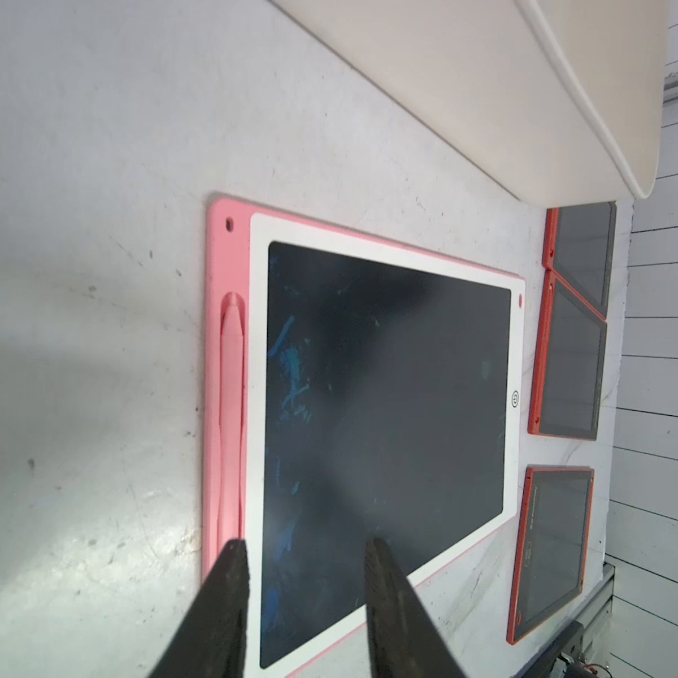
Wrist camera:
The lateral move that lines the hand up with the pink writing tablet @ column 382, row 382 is 4.6 centimeters to the right.
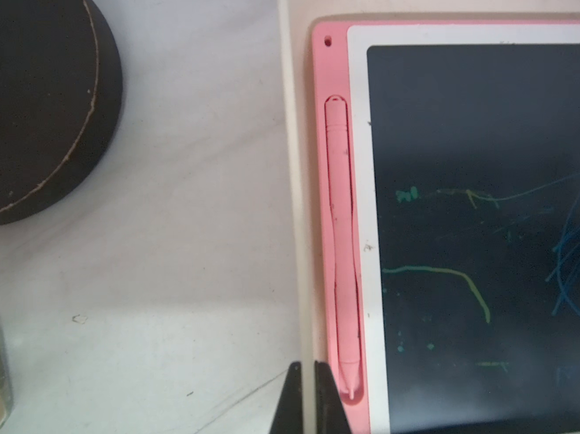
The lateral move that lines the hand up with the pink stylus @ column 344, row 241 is 1.6 centimeters to the right.
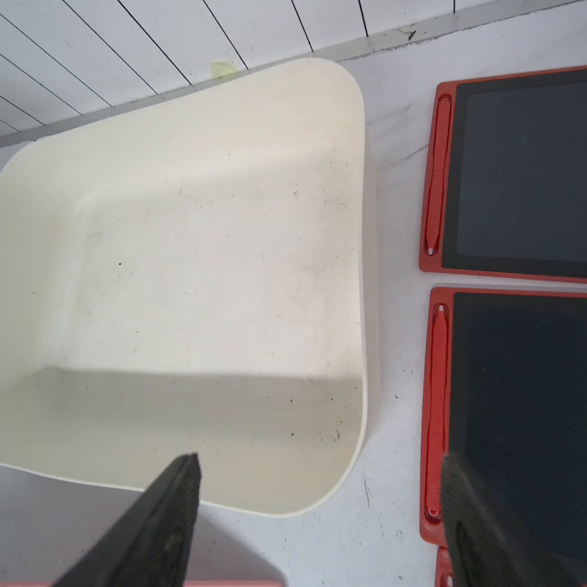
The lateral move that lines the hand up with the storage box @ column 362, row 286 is 2.1 centimeters to the right.
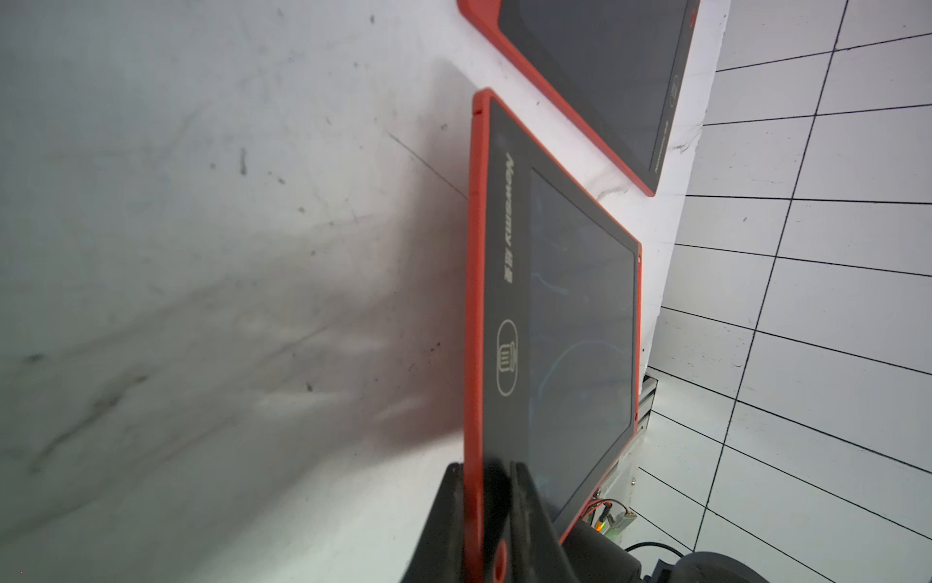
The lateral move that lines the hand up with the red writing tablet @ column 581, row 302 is 4.5 centimeters to the right.
